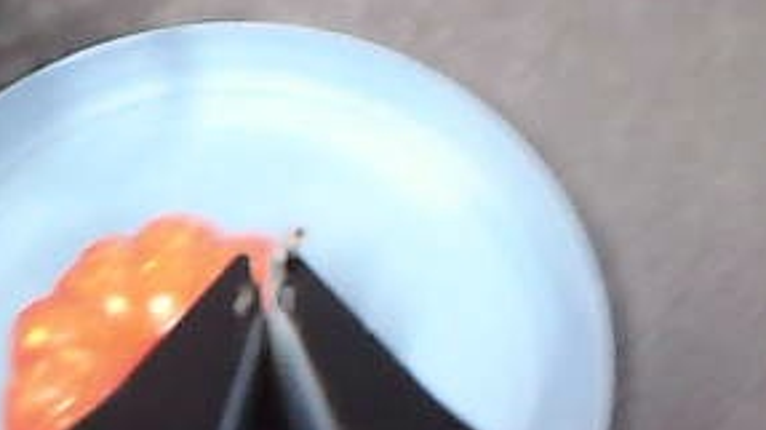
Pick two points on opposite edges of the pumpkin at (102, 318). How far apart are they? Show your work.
Actual size: about 6.0 cm
Edges: (5, 395), (218, 229)
Size in pixels = sqrt((218 - 5)^2 + (395 - 229)^2) = 270 px
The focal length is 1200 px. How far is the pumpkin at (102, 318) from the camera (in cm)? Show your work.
Depth = focal length * actual size / size in pixels = 1200 * 6.0 / 270 = 26.7 cm
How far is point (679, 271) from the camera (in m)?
0.34
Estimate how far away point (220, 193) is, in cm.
35.8
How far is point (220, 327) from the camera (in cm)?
10.8
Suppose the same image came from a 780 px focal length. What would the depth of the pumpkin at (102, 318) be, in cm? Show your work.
Depth = focal length * actual size / size in pixels = 780 * 6.0 / 270 = 17.3 cm
